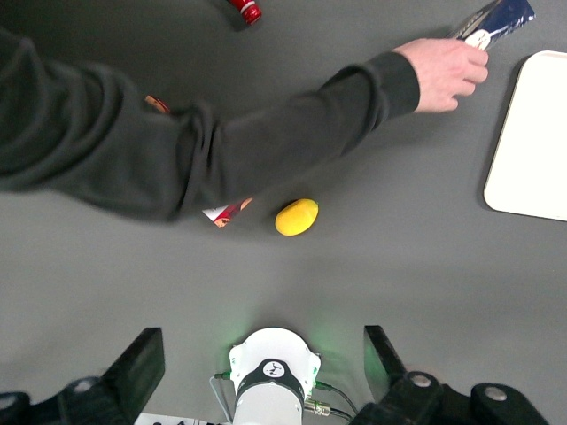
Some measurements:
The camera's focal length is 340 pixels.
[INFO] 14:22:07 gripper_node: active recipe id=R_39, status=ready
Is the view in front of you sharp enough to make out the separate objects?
Yes, the image is reasonably sharp and the objects are easy to tell apart.
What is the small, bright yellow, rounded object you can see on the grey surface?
A lemon or similar yellow fruit
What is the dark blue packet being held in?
A person's hand
Find the distance between the spot at (x=496, y=19) and the camera. I need it in centimetres. No need to be exact.
41 cm
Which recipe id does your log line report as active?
R_39
Where along the depth axis is the point at (x=340, y=54), counting from the camera? I need it in centimetres. No need to be exact.
47 cm
